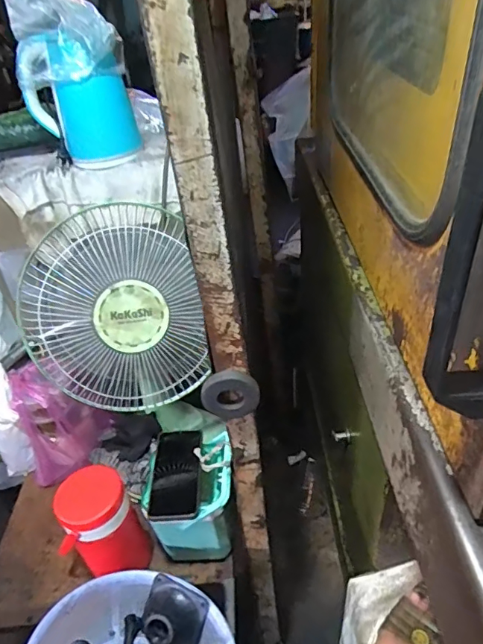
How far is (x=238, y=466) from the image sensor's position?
26.51 inches

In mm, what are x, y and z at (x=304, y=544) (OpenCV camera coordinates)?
(165, 585, 1271)

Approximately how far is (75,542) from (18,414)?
0.29m

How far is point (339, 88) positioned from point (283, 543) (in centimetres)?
111.3

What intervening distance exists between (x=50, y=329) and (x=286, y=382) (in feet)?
2.66

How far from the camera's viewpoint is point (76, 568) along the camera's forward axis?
0.85 metres

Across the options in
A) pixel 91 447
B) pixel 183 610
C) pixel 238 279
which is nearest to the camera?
pixel 183 610

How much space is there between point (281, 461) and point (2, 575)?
813 mm

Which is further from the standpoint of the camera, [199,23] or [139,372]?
[199,23]

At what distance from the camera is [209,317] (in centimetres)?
51.9

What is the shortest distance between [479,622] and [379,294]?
0.39 metres

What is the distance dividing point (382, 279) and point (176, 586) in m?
0.53

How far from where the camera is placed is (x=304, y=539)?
1280 millimetres

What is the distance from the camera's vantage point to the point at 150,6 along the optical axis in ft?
1.16

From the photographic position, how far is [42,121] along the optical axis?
40.88 inches

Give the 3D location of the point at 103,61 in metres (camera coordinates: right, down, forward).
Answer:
(-0.262, -0.494, 0.919)

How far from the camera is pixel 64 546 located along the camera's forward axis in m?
0.74

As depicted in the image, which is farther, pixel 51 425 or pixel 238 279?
pixel 238 279

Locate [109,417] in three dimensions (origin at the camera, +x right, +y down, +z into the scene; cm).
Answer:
(-28.0, 20.1, 102.6)

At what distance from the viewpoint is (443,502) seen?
0.46 metres

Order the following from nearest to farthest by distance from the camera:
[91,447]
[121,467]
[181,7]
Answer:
[181,7] < [121,467] < [91,447]

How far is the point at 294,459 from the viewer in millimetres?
1467

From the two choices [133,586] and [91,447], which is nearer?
[133,586]
